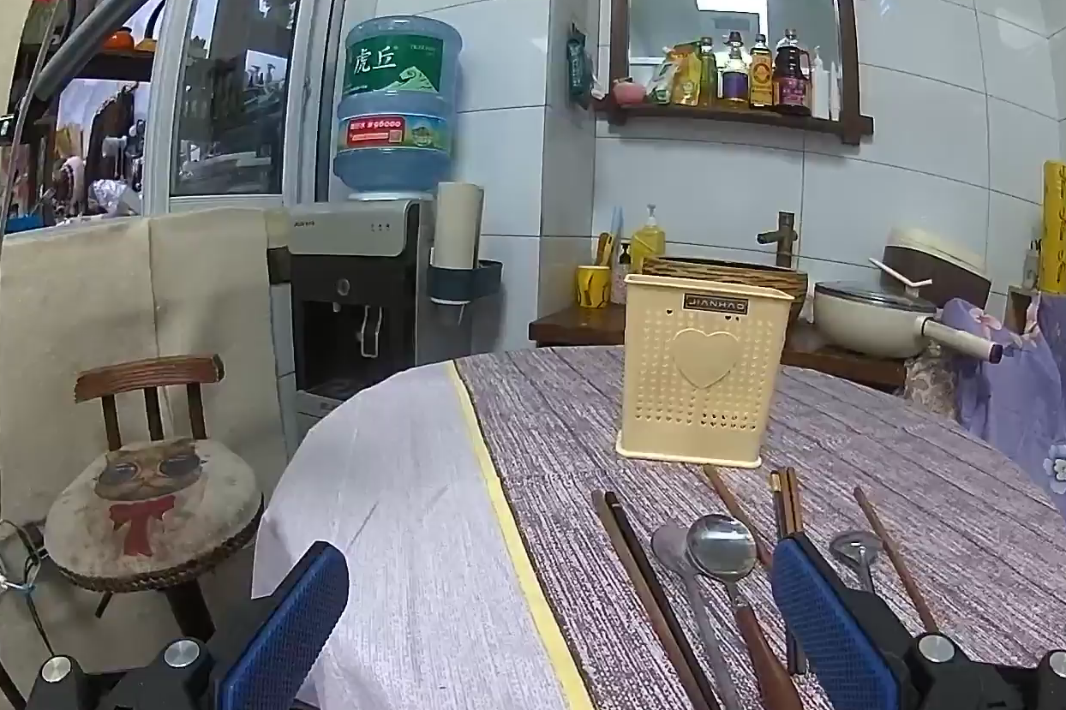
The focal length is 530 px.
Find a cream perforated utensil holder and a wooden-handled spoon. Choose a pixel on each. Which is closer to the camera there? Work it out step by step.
Cream perforated utensil holder: pixel (700, 373), depth ≈ 42.5 cm
Wooden-handled spoon: pixel (729, 575), depth ≈ 28.6 cm
Comparison: 28.6 < 42.5
Closer to the camera: wooden-handled spoon
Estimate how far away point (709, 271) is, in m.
0.986
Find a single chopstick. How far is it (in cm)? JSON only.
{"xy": [895, 557], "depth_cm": 29.7}
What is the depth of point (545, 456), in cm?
45.0
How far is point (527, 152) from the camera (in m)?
1.061
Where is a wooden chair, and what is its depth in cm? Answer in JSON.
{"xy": [154, 493], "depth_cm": 49.7}
